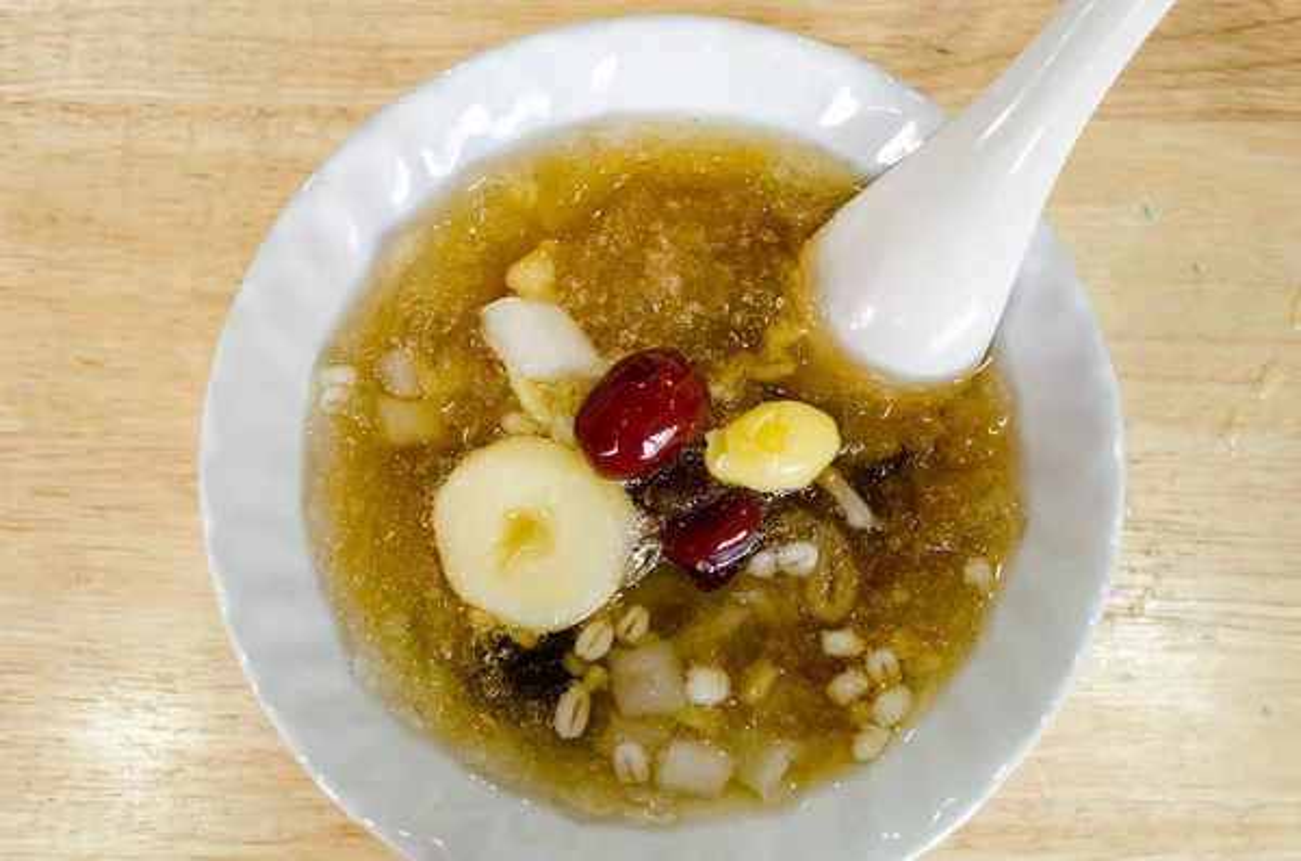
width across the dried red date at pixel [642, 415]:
0.7 inches.
